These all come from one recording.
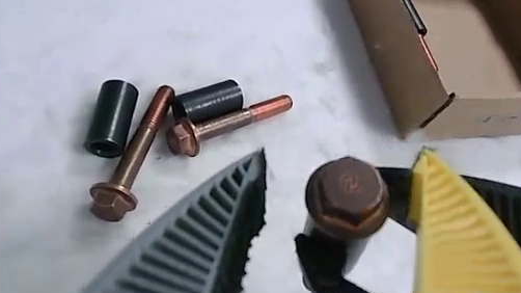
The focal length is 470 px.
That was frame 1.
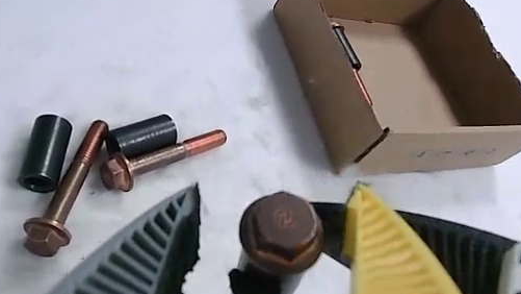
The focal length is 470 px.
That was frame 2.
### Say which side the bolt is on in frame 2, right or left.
left

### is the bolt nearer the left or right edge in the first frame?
left

